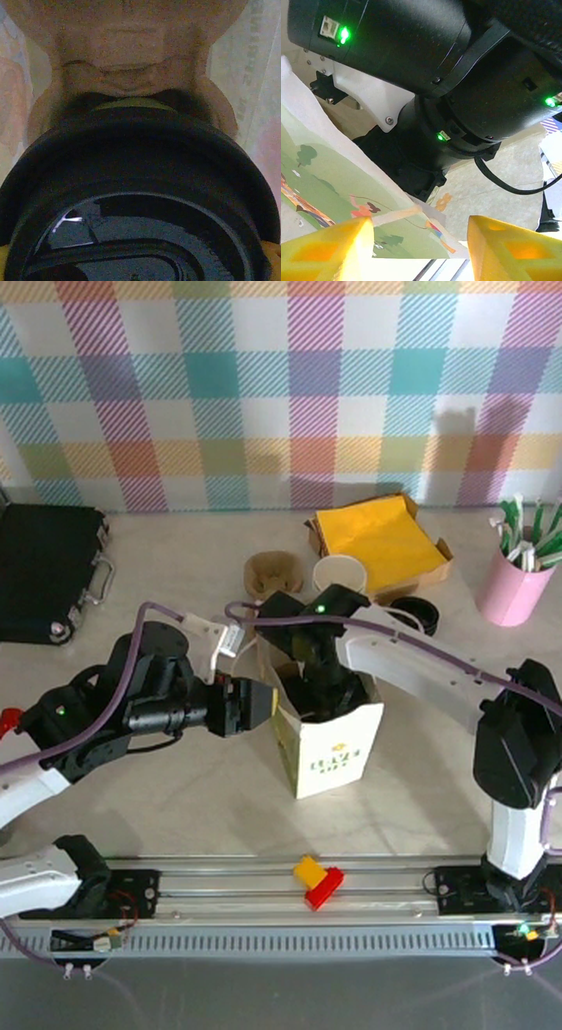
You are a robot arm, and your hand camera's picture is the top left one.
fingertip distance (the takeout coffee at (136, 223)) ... 2.9 centimeters
